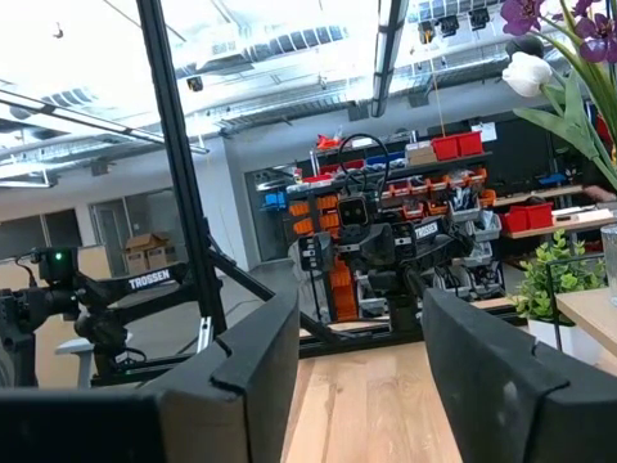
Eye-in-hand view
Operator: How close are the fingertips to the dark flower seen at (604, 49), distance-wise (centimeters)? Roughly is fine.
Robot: 27 cm
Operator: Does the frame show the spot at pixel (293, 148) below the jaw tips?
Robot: no
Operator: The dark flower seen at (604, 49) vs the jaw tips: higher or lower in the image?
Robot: higher
